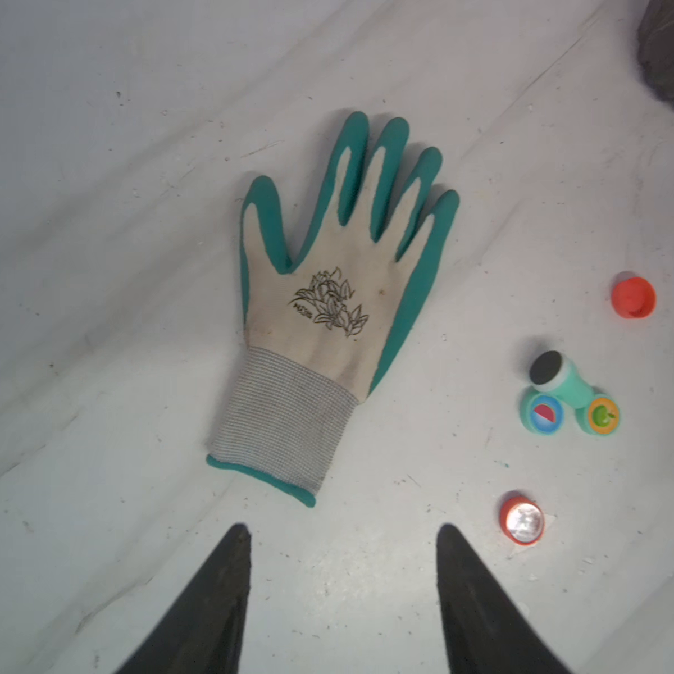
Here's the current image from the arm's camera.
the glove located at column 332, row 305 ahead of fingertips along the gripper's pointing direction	15.6 cm
